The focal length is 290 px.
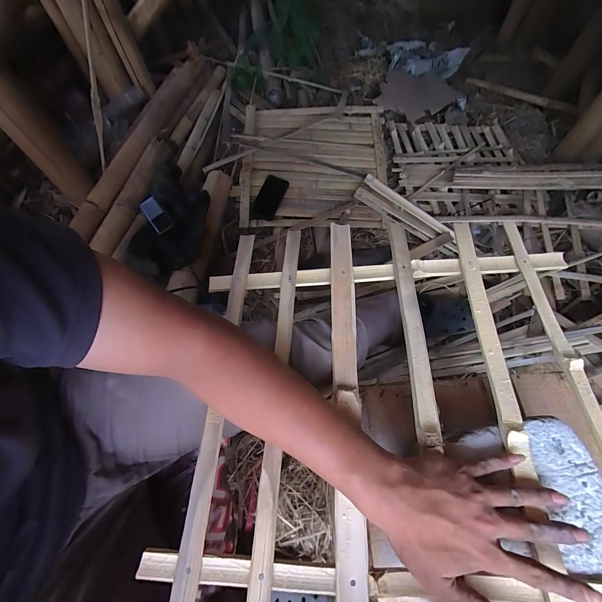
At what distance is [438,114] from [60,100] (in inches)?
59.00

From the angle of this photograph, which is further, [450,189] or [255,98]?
[255,98]

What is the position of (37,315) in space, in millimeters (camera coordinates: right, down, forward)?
(-171, 10, 186)

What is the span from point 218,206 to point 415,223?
0.66 metres

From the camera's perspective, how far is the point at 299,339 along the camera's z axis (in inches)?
14.41

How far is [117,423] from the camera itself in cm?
35.4

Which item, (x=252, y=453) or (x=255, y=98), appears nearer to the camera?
(x=252, y=453)

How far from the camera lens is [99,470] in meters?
0.34

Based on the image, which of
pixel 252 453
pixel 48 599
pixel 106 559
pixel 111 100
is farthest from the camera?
pixel 111 100

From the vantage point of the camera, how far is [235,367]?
0.27m

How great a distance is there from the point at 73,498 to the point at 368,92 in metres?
1.70

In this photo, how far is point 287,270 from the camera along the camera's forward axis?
42.5 centimetres

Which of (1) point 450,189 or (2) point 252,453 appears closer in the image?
(2) point 252,453

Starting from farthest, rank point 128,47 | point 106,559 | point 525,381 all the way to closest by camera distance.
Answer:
1. point 128,47
2. point 525,381
3. point 106,559

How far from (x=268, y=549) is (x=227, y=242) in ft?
2.66

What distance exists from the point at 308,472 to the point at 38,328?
636 mm

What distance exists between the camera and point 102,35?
953mm

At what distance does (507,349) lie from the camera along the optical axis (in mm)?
721

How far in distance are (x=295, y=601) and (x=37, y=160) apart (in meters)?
1.20

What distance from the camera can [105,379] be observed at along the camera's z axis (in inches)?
13.54

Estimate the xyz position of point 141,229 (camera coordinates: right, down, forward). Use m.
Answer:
(-0.463, -0.207, 0.828)

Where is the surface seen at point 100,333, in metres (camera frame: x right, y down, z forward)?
(-0.151, 0.025, 0.215)

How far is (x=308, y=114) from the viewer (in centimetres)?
106.0
